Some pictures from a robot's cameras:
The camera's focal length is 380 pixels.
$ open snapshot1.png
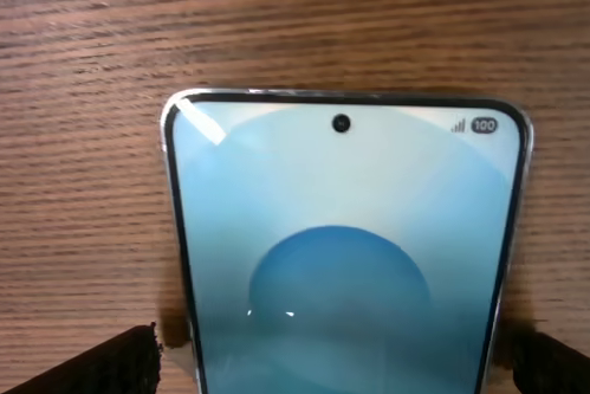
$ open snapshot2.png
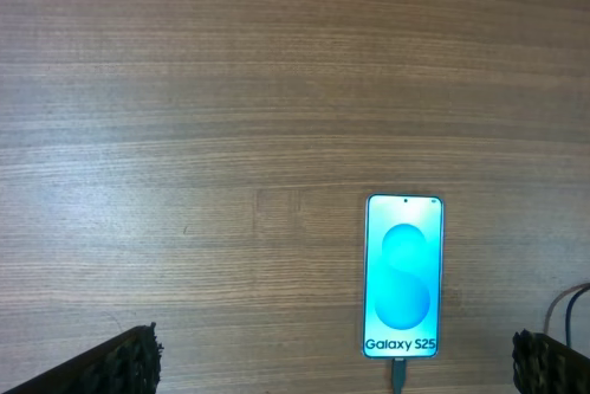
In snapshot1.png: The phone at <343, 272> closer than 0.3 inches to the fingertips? no
